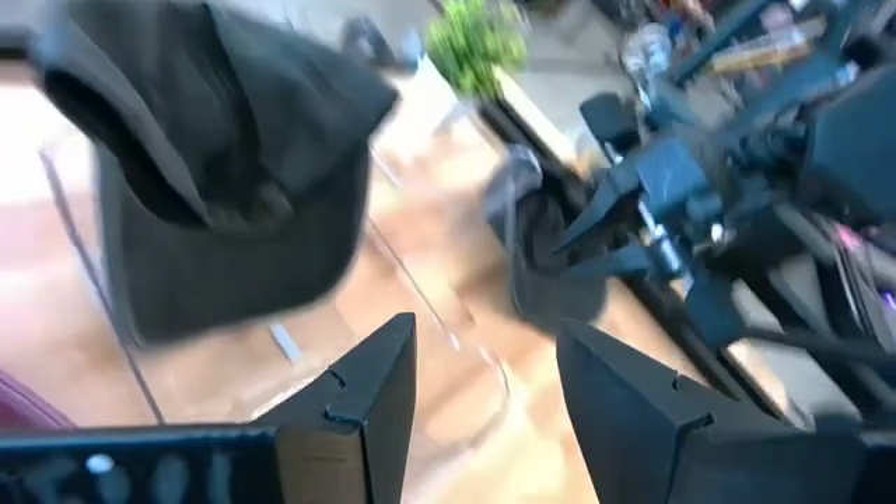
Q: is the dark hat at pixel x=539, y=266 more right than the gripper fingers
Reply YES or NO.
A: YES
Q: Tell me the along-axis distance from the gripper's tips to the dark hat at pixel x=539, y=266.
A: 40.4 cm
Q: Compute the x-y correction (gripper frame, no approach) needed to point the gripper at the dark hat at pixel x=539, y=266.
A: right by 9.2 cm, down by 13.9 cm
